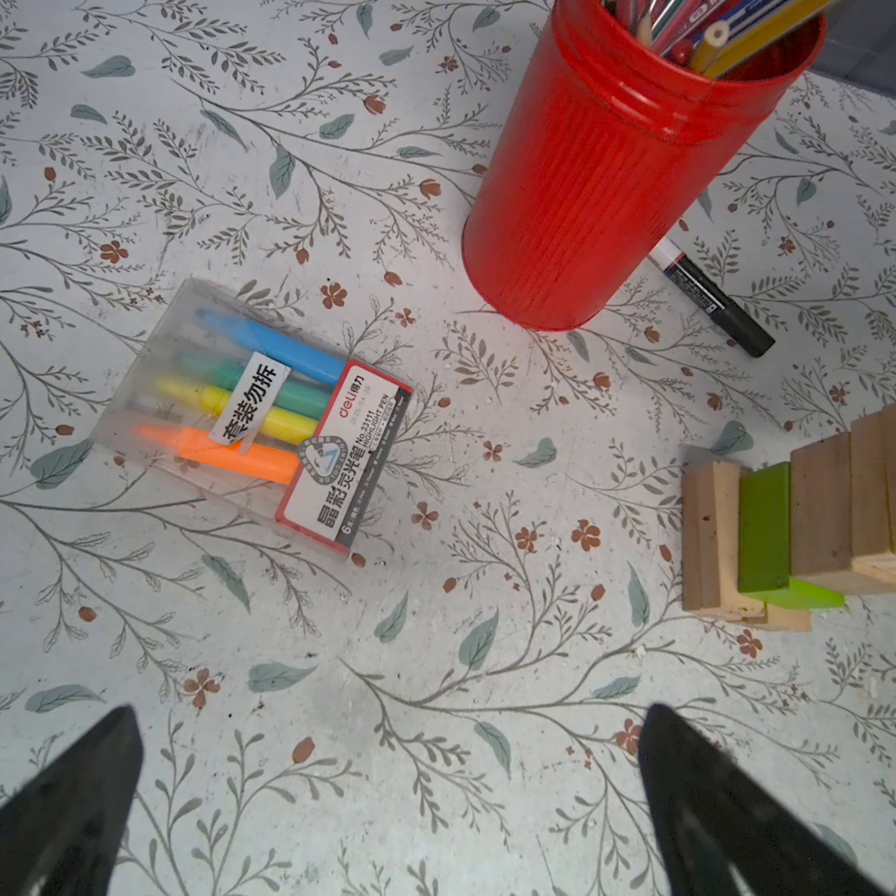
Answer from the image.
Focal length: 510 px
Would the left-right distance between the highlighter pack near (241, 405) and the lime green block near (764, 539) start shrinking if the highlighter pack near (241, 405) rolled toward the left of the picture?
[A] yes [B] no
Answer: B
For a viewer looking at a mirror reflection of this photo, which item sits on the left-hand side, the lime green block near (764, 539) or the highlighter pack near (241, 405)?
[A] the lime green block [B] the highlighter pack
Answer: A
